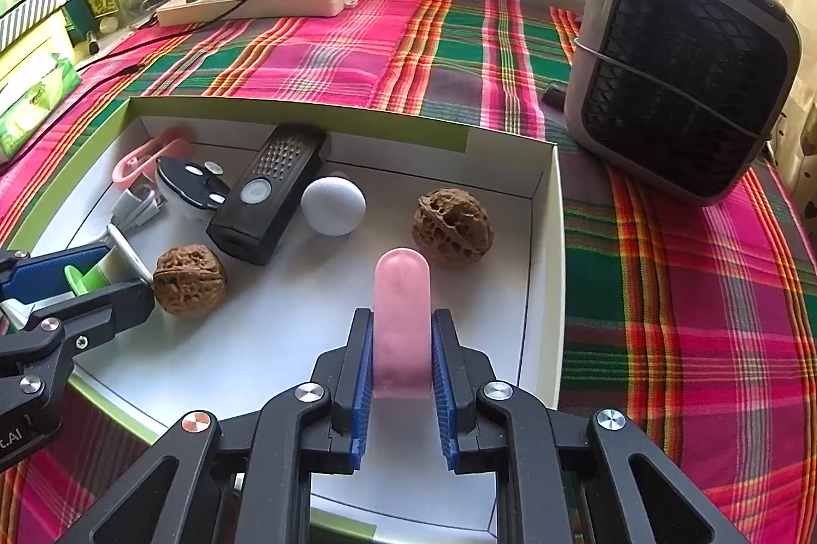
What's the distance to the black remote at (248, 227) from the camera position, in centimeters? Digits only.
13.0

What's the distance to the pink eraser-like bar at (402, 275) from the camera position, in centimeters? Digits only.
11.4

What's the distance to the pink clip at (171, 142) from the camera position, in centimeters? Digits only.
17.6

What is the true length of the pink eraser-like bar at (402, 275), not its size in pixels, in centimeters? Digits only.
4.7

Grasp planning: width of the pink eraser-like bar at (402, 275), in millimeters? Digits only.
17

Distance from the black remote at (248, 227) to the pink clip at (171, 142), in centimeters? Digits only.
9.7

